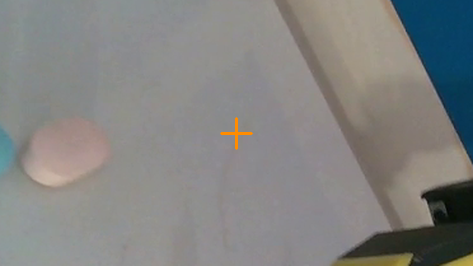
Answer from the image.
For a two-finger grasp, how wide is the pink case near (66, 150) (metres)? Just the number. 0.04
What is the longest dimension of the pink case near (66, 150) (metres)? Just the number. 0.06
